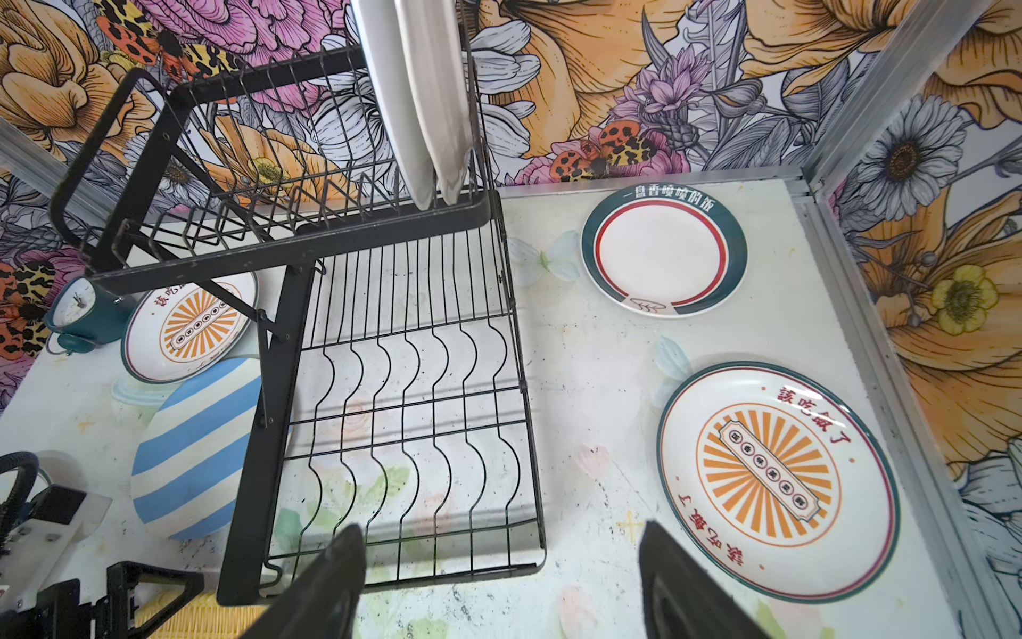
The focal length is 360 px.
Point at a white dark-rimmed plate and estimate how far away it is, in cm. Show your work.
Position in the image: (665, 254)
Opposite edges: (585, 265), (743, 234)
Size in the image = √((743 − 585)² + (265 − 234)²) = 161 px
Real size ≈ 19.9 cm
Depth = focal length × real size ÷ size in the image = 360 × 19.9 ÷ 161 = 44.5 cm
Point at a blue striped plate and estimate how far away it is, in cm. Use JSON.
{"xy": [189, 458], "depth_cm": 43.3}
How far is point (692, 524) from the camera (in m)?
0.33
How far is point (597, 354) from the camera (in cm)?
42.6
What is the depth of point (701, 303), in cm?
41.6
